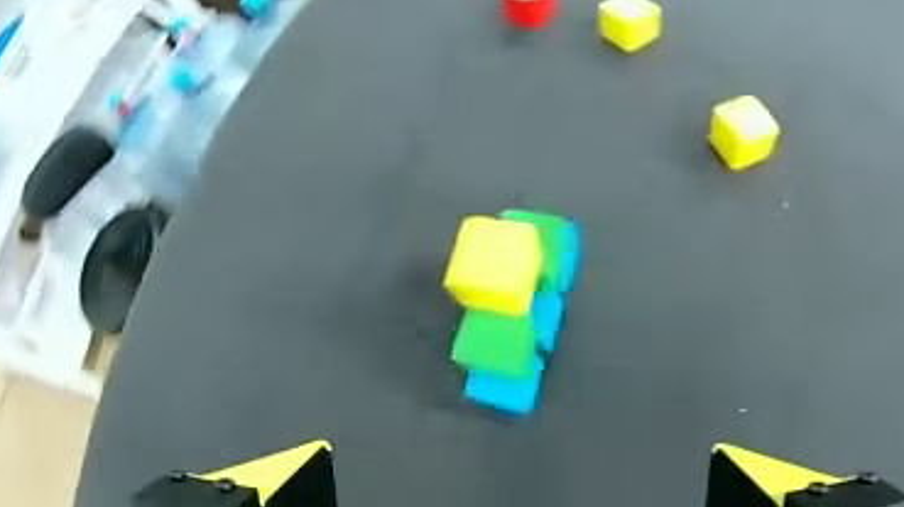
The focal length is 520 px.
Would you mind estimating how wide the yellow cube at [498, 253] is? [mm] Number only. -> 38
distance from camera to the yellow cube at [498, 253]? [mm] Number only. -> 211
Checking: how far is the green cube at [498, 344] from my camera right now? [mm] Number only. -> 226
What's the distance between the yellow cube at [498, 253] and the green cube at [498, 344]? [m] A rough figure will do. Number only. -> 0.04
